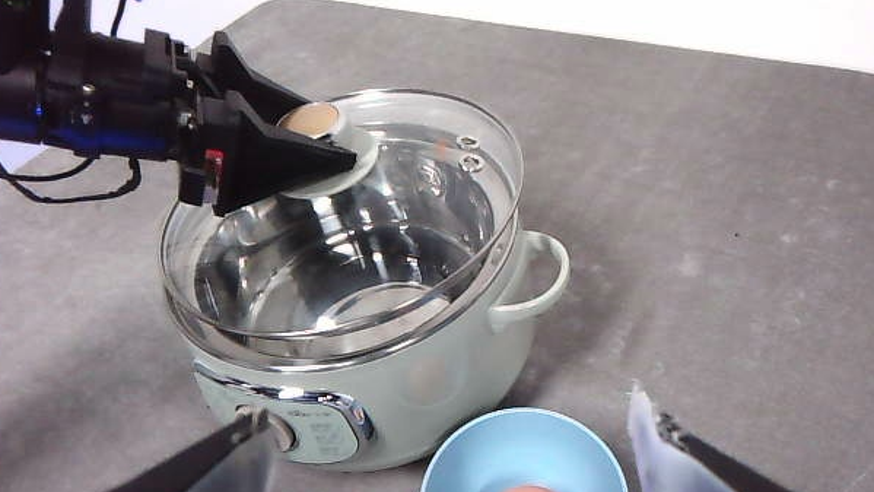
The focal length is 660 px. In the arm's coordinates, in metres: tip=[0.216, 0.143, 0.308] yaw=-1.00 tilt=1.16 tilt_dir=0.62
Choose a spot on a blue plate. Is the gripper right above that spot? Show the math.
Blue plate: pixel (460, 483)
Going straight down, the gripper lands: below the picture
Gap right in the picture ≈ -0.023 m
Gap up in the picture ≈ 0.137 m
Picture right, in the arm's axes = (cos(yaw), sin(yaw)) = (cos(-1.00), sin(-1.00)) = (0.540, -0.841)
Picture up, in the arm's axes = (-sin(yaw), cos(yaw)) = (0.841, 0.540)
Move = gap right × picture right + gap up × picture up = -0.023 × (0.540, -0.841) + 0.137 × (0.841, 0.540) = (0.103, 0.093) m
Goal = tip + move = (0.216, 0.143) + (0.103, 0.093) = (0.319, 0.236) m
Length of the move = √(0.103² + 0.093²) = 0.139 m
Lined up (within 0.02 m)? 0.139 ≥ 0.02, so no
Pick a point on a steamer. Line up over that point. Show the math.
Steamer: pixel (418, 374)
Going straight down, the gripper lands: below the picture
Gap right in the picture ≈ -0.041 m
Gap up in the picture ≈ 0.162 m
Picture right, in the arm's axes = (cos(yaw), sin(yaw)) = (cos(-1.00), sin(-1.00)) = (0.540, -0.841)
Picture up, in the arm's axes = (-sin(yaw), cos(yaw)) = (0.841, 0.540)
Move = gap right × picture right + gap up × picture up = -0.041 × (0.540, -0.841) + 0.162 × (0.841, 0.540) = (0.114, 0.122) m
Goal = tip + move = (0.216, 0.143) + (0.114, 0.122) = (0.330, 0.265) m
Length of the move = √(0.114² + 0.122²) = 0.167 m
Lined up before moving (within 0.02 m)? 0.167 ≥ 0.02, so no
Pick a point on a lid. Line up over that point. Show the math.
Lid: pixel (350, 213)
Going straight down, the gripper lands: below the picture
Gap right in the picture ≈ -0.105 m
Gap up in the picture ≈ 0.338 m
Picture right, in the arm's axes = (cos(yaw), sin(yaw)) = (cos(-1.00), sin(-1.00)) = (0.540, -0.841)
Picture up, in the arm's axes = (-sin(yaw), cos(yaw)) = (0.841, 0.540)
Move = gap right × picture right + gap up × picture up = -0.105 × (0.540, -0.841) + 0.338 × (0.841, 0.540) = (0.228, 0.271) m
Goal = tip + move = (0.216, 0.143) + (0.228, 0.271) = (0.444, 0.414) m
Length of the move = √(0.228² + 0.271²) = 0.354 m
Lined up before moving (within 0.02 m)? 0.354 ≥ 0.02, so no
